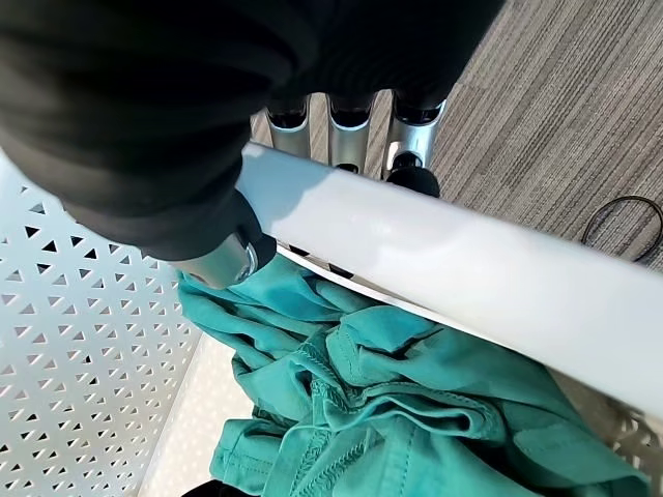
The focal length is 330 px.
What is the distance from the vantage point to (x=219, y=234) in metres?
0.08

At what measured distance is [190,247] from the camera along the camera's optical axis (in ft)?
0.24

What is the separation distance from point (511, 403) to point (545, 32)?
34.96 inches

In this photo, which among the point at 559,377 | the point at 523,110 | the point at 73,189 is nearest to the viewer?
the point at 73,189

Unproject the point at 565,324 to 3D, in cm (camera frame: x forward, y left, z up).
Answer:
(7.5, -5.7, -1.4)

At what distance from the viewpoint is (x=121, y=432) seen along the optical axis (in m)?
0.25

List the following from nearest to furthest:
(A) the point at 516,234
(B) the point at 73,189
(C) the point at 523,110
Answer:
1. (B) the point at 73,189
2. (A) the point at 516,234
3. (C) the point at 523,110

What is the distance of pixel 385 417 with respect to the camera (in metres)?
0.12

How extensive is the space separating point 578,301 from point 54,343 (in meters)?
0.23

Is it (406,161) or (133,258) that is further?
(133,258)

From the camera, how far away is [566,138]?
0.66m

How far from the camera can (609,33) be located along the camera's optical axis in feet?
2.01

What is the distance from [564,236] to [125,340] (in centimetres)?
77.9

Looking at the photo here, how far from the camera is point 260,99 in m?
0.06

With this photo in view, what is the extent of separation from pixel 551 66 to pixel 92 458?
3.144ft

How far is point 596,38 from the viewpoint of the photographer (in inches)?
24.64

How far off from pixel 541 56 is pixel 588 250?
0.86 m

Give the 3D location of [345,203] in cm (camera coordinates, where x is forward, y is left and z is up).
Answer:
(9.2, -0.9, 1.7)

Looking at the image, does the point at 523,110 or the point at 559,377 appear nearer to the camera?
the point at 559,377

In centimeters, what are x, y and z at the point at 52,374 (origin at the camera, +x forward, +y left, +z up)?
(19.1, 15.3, -6.4)

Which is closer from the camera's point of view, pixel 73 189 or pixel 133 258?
pixel 73 189

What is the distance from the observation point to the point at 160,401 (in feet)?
0.89

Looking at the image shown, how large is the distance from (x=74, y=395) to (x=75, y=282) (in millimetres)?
84
